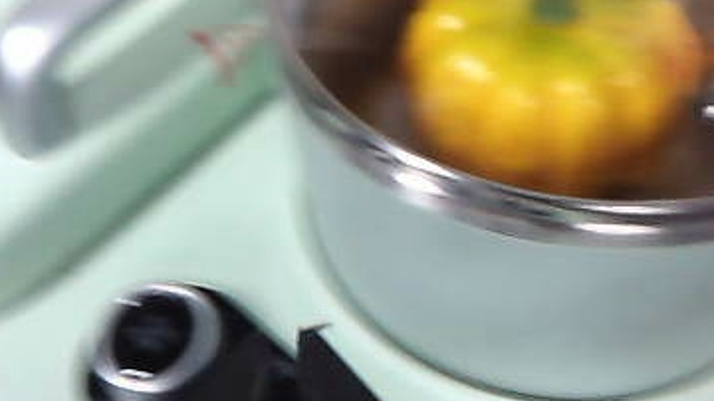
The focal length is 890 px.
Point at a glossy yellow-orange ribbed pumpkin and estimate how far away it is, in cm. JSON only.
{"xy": [552, 72], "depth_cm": 24.3}
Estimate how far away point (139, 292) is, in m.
0.250
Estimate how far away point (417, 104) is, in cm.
26.7
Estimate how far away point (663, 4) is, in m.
0.251
